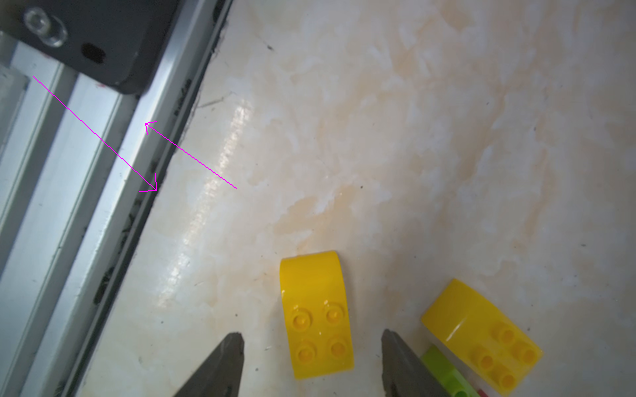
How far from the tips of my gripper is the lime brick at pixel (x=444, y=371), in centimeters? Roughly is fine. The lime brick at pixel (x=444, y=371) is 8 cm away.
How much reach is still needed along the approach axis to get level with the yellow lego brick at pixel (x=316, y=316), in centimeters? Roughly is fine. 1 cm along the approach axis.
